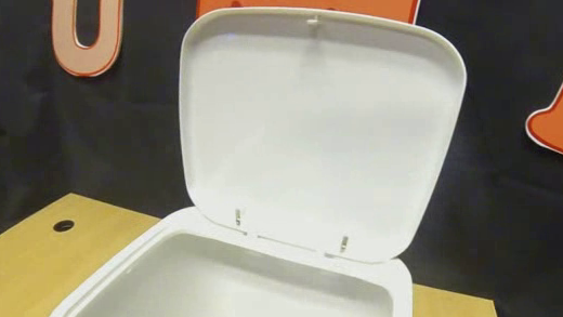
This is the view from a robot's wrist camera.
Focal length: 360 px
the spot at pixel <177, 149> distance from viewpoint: 62 centimetres
